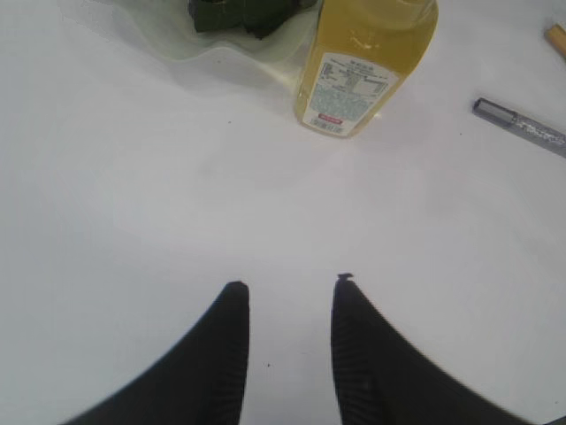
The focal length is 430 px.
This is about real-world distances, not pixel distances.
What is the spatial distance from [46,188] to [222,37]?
17.5 cm

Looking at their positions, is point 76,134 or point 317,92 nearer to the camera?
point 317,92

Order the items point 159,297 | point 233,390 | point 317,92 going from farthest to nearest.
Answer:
point 159,297, point 317,92, point 233,390

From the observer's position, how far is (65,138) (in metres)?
0.33

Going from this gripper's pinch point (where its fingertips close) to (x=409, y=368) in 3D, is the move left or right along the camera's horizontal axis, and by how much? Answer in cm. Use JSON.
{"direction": "right", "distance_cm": 2.0}

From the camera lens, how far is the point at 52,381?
30.4 centimetres

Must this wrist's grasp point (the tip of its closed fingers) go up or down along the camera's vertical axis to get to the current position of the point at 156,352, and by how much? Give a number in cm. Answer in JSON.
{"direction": "down", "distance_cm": 7.9}

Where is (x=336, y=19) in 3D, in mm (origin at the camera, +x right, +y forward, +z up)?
(27, 218, 89)

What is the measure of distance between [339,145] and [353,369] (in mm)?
271

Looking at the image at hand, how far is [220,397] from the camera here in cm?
7.8

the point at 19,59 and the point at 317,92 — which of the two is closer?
the point at 317,92

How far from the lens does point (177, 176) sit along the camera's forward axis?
0.33 meters

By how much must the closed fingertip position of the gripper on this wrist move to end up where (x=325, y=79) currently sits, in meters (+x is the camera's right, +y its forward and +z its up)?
(0.022, 0.138, 0.102)

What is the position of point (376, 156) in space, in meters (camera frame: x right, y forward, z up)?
(0.075, 0.351, 0.034)

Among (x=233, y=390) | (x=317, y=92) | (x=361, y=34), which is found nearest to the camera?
(x=233, y=390)

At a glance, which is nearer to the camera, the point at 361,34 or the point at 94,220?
the point at 361,34

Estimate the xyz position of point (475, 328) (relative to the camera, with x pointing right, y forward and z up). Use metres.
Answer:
(0.149, 0.340, -0.100)

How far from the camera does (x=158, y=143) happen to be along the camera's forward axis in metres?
0.33

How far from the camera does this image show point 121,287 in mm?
317

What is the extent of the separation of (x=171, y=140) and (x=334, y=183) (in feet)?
0.43

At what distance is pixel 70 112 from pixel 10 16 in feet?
0.29

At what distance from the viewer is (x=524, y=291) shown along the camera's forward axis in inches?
13.69

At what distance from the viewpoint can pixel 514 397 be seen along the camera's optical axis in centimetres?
33.5

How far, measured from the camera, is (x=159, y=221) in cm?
32.6

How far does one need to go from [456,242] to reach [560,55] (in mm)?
191

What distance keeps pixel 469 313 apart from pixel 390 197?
0.356 ft

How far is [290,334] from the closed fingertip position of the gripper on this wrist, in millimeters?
215
